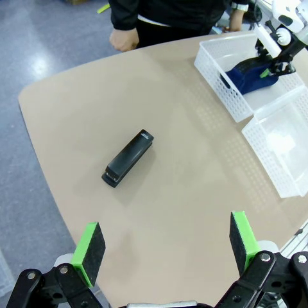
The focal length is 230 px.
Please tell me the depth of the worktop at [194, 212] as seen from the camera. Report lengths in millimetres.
439

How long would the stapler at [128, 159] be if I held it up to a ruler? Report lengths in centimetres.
12.0

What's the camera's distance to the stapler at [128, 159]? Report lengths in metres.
0.394

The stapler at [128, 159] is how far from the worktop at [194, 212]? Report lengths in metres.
0.170

